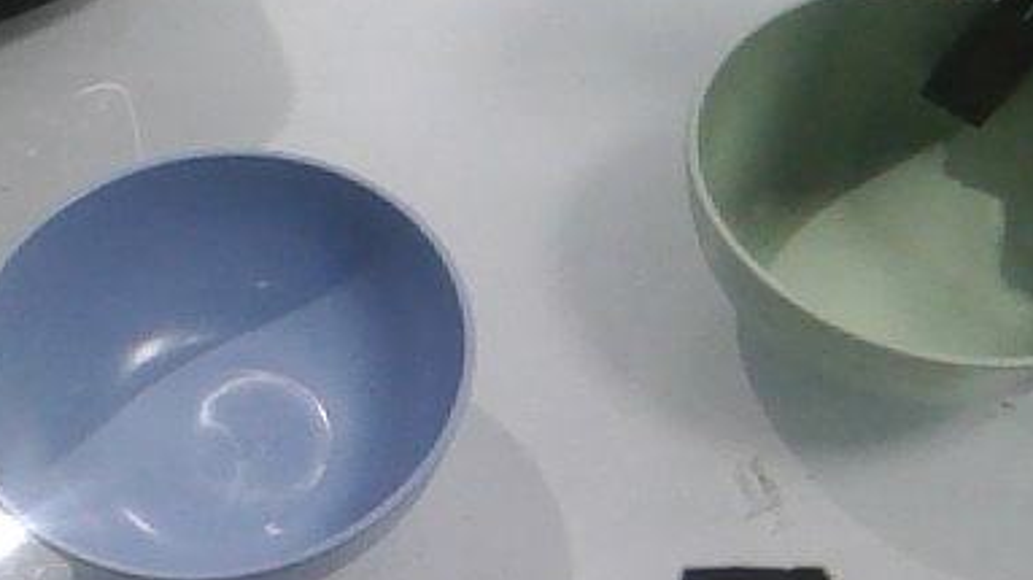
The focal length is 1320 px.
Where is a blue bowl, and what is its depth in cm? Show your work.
Pixel: (214, 362)
Opposite edges: (214, 155), (214, 578)
Size in pixels = 578 - 155 = 423 px
True size ~ 12.0 cm
Distance = focal length * true size / size in pixels = 1320 * 12.0 / 423 = 37.4 cm
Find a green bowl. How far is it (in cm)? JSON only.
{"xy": [923, 254], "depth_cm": 40.9}
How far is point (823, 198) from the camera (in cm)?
41.7
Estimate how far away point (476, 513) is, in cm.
36.9
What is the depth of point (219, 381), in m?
0.39
